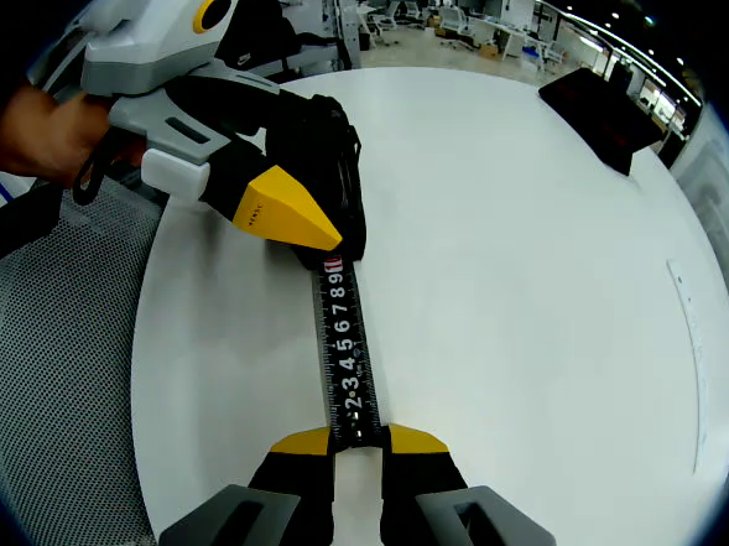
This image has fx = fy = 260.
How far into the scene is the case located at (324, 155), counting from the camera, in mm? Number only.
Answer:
128
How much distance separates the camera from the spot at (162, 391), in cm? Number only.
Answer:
13.0
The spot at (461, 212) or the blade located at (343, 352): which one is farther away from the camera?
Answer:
spot at (461, 212)
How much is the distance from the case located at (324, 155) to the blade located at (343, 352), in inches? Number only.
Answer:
4.0
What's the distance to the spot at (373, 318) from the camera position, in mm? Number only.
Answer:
150
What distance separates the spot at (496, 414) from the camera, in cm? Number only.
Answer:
11.8
